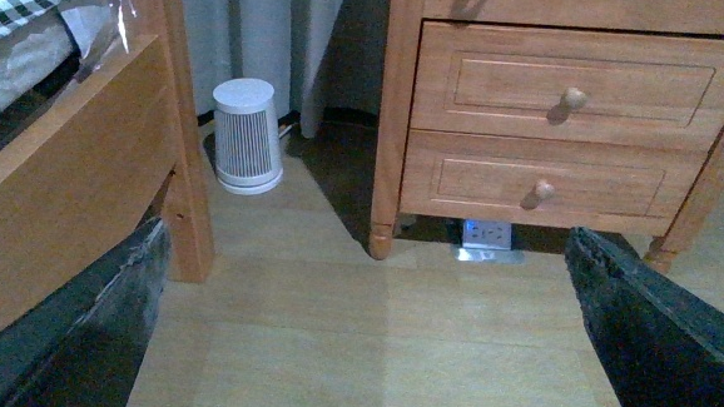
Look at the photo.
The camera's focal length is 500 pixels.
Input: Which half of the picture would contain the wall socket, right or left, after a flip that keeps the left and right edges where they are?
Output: Right
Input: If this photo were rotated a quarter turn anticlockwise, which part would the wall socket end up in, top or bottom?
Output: Top
